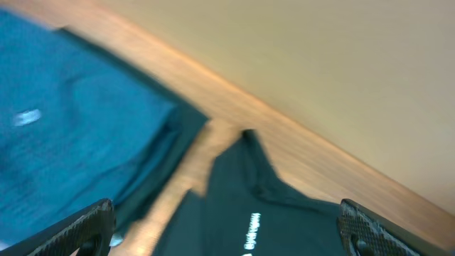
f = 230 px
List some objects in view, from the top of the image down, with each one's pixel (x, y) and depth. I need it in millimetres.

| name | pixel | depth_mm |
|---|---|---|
| dark green cloth | [191, 121] | 395 |
| blue cloth | [76, 130] | 271 |
| dark green cloth | [246, 209] | 431 |

